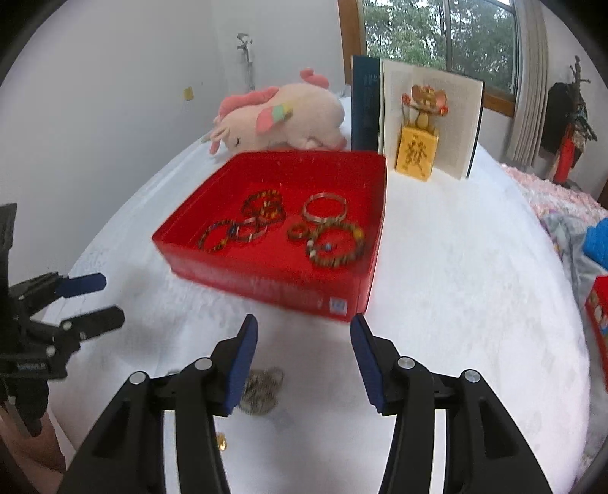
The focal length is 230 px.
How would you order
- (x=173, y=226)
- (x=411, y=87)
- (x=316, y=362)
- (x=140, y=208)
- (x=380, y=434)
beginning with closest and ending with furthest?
(x=380, y=434) → (x=316, y=362) → (x=173, y=226) → (x=411, y=87) → (x=140, y=208)

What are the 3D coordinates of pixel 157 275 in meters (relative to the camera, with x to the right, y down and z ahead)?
(-0.210, 0.023, 0.288)

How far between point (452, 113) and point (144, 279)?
0.566m

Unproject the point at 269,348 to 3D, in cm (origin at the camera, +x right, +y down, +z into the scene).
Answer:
(-3.2, 8.3, 20.5)

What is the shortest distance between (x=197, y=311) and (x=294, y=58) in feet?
6.119

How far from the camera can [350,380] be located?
17.5cm

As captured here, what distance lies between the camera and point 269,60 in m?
1.286

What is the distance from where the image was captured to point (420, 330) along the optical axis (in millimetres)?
194

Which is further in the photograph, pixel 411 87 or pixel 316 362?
pixel 411 87

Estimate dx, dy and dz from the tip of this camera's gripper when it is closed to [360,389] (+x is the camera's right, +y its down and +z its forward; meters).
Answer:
(0.046, 0.071, 0.039)

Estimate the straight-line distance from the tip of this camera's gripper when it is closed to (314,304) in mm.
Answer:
75

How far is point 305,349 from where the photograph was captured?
0.200 meters

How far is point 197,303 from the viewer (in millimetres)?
248

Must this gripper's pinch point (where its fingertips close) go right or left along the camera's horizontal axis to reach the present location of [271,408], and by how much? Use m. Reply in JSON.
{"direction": "left", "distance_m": 0.028}

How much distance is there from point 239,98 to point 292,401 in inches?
20.61

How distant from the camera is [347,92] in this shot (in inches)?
56.67

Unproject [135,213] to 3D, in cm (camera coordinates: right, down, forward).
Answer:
(-39.3, -10.7, 43.6)

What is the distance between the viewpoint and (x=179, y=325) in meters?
0.230

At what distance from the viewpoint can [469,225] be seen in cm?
27.6

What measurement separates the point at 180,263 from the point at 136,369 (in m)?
0.139

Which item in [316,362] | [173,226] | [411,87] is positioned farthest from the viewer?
[411,87]

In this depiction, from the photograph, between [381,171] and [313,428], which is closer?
[313,428]

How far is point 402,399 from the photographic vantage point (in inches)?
2.46

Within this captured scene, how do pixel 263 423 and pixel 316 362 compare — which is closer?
pixel 263 423

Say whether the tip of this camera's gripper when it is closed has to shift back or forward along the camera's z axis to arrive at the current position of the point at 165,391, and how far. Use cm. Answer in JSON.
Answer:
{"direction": "back", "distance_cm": 6.5}

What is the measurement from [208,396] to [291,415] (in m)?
0.129

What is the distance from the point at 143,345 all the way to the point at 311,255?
0.230 metres
